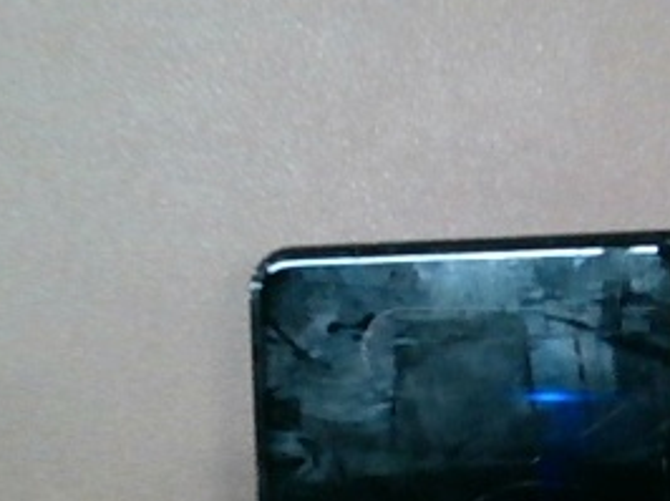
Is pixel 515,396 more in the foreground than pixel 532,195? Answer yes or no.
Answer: yes
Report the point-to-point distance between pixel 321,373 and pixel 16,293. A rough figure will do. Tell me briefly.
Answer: My estimate is 63 mm.
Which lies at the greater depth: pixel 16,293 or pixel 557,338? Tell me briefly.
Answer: The farther one is pixel 16,293.
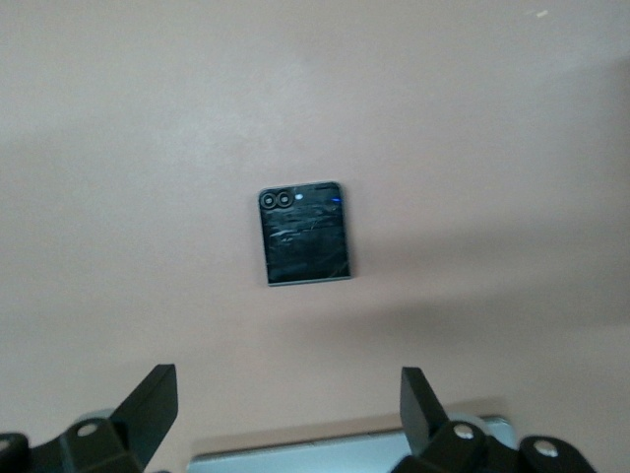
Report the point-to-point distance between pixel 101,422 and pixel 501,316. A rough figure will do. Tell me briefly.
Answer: My estimate is 316 mm.
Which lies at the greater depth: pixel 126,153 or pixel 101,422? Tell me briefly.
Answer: The farther one is pixel 126,153.
